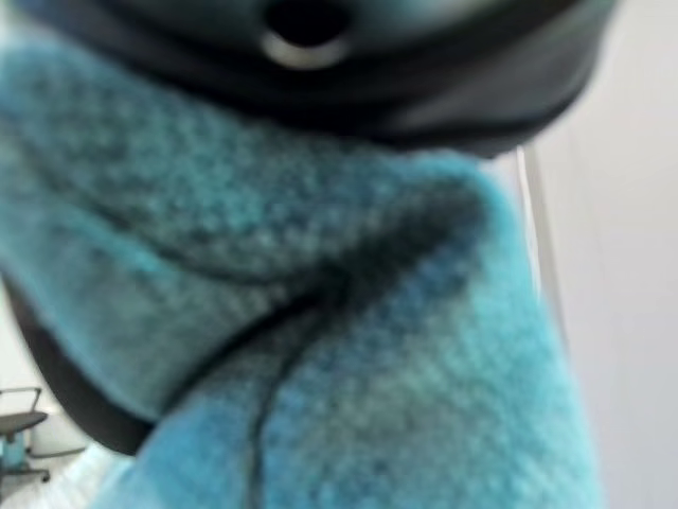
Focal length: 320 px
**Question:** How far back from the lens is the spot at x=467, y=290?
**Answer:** 5.7 centimeters

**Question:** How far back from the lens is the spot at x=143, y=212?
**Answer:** 5.1 centimeters

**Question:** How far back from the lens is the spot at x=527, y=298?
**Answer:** 6.1 centimeters

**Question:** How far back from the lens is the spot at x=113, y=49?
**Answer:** 4.8 centimeters

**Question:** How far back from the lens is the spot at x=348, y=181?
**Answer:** 5.6 centimeters

